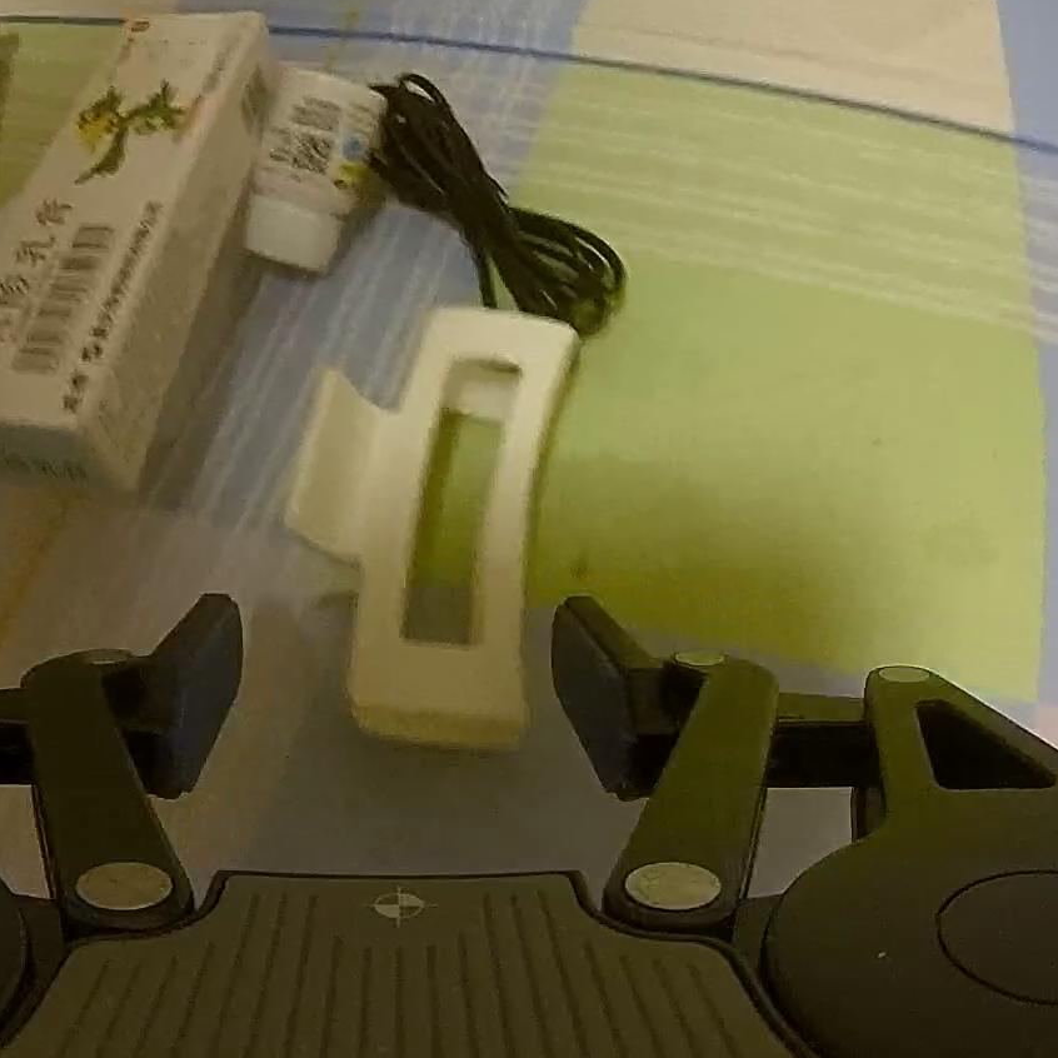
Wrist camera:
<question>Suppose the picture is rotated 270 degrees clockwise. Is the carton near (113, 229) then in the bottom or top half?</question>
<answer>Bottom</answer>
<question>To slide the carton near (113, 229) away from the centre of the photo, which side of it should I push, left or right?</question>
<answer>Right</answer>
